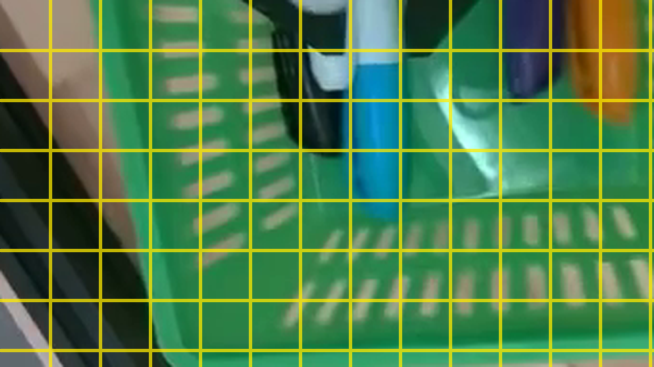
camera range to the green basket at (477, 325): 4 inches
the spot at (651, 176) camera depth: 5 inches
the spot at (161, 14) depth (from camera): 5 inches
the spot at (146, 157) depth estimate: 5 inches
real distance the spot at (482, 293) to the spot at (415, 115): 2 inches
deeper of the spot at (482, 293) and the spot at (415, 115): the spot at (415, 115)
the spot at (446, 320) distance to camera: 5 inches
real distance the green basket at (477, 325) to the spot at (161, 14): 3 inches
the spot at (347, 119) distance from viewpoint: 6 inches
